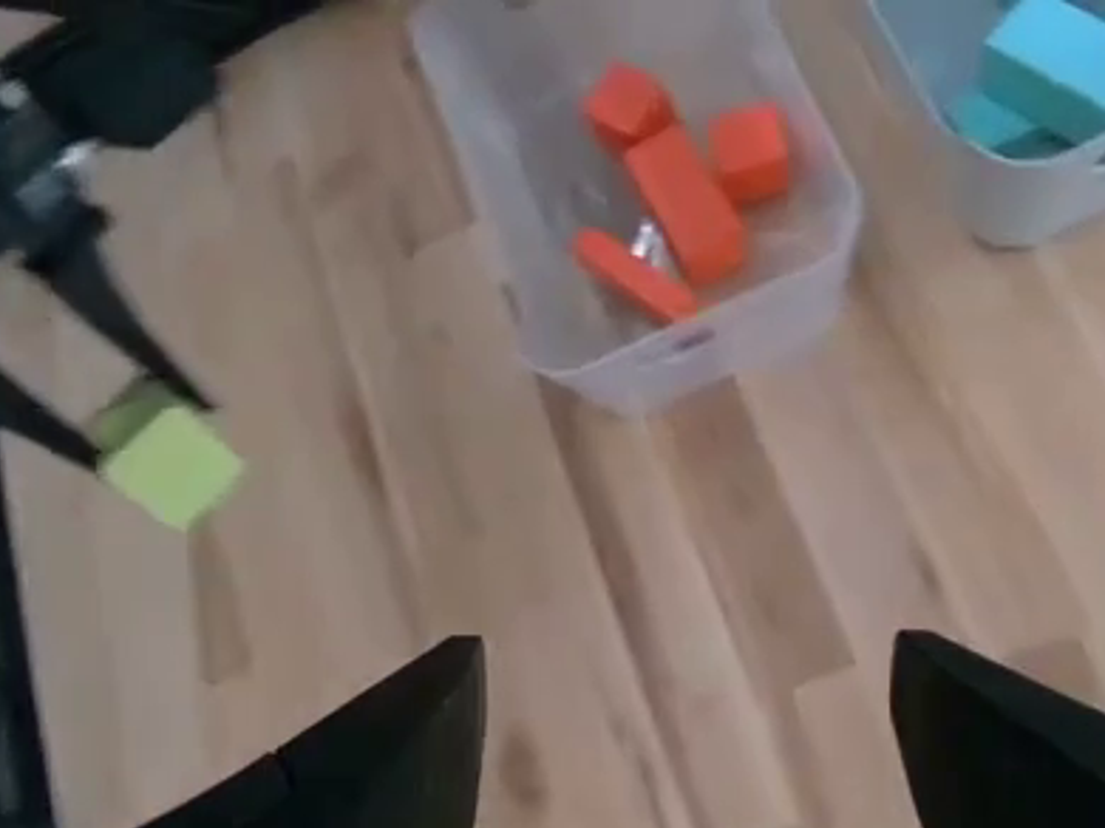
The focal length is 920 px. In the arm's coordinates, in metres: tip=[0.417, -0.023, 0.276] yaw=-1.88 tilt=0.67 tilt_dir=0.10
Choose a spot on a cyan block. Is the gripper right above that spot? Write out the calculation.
Cyan block: at (1069, 69)
Going straight down, the gripper lands at: (855, 725)
Error right in the picture ≈ 0.099 m
Error up in the picture ≈ 0.244 m
Picture right, in the arm's axes = (cos(yaw), sin(yaw)) = (cos(-1.88), sin(-1.88)) = (-0.304, -0.953)
Picture up, in the arm's axes = (-sin(yaw), cos(yaw)) = (0.953, -0.304)
Move = error right * picture right + error up * picture up = 0.099 * (-0.304, -0.953) + 0.244 * (0.953, -0.304) = (0.202, -0.169) m
Goal = tip + move = (0.417, -0.023) + (0.202, -0.169) = (0.619, -0.192) m
Length of the move = sqrt(0.202^2 + (-0.169)^2) = 0.263 m
Lined up (within 0.02 m)? 0.263 >= 0.02, so no
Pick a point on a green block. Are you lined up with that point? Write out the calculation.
Green block: at (171, 466)
Going straight down, the gripper lands at: (855, 725)
Error right in the picture ≈ -0.180 m
Error up in the picture ≈ 0.071 m
Picture right, in the arm's axes = (cos(yaw), sin(yaw)) = (cos(-1.88), sin(-1.88)) = (-0.304, -0.953)
Picture up, in the arm's axes = (-sin(yaw), cos(yaw)) = (0.953, -0.304)
Move = error right * picture right + error up * picture up = -0.180 * (-0.304, -0.953) + 0.071 * (0.953, -0.304) = (0.122, 0.150) m
Goal = tip + move = (0.417, -0.023) + (0.122, 0.150) = (0.539, 0.127) m
Length of the move = sqrt(0.122^2 + 0.150^2) = 0.193 m
Lined up (within 0.02 m)? 0.193 >= 0.02, so no
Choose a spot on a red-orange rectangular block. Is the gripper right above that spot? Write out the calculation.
Red-orange rectangular block: at (687, 199)
Going straight down, the gripper lands at: (855, 725)
Error right in the picture ≈ -0.055 m
Error up in the picture ≈ 0.221 m
Picture right, in the arm's axes = (cos(yaw), sin(yaw)) = (cos(-1.88), sin(-1.88)) = (-0.304, -0.953)
Picture up, in the arm's axes = (-sin(yaw), cos(yaw)) = (0.953, -0.304)
Move = error right * picture right + error up * picture up = -0.055 * (-0.304, -0.953) + 0.221 * (0.953, -0.304) = (0.227, -0.015) m
Goal = tip + move = (0.417, -0.023) + (0.227, -0.015) = (0.644, -0.038) m
Length of the move = sqrt(0.227^2 + (-0.015)^2) = 0.227 m
Lined up (within 0.02 m)? 0.227 >= 0.02, so no
